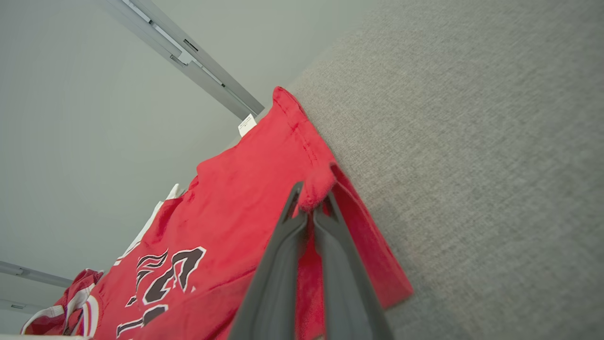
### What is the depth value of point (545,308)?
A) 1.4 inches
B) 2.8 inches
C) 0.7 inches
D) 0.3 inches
B) 2.8 inches

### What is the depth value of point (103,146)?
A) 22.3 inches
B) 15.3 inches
A) 22.3 inches

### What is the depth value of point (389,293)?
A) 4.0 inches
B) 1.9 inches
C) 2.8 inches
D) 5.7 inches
A) 4.0 inches

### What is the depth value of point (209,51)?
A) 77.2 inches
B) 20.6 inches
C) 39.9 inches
B) 20.6 inches

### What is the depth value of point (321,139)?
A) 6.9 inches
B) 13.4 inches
A) 6.9 inches

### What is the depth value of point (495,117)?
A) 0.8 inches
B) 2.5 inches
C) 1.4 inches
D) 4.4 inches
D) 4.4 inches

